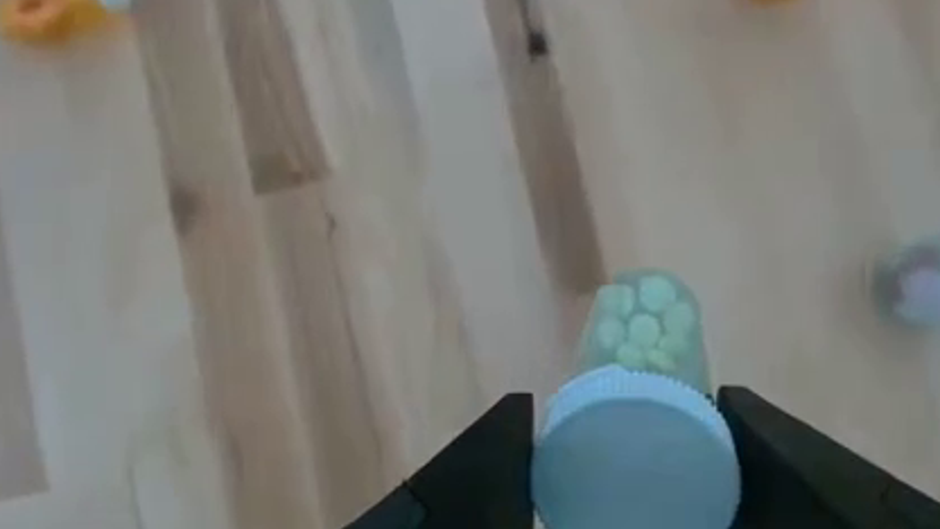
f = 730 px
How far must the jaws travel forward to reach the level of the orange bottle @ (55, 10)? 0.29 meters.
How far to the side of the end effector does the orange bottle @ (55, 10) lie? 0.26 meters left.
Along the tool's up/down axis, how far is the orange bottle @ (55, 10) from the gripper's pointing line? 0.06 meters up.
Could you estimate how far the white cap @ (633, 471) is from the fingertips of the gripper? 0.02 meters.
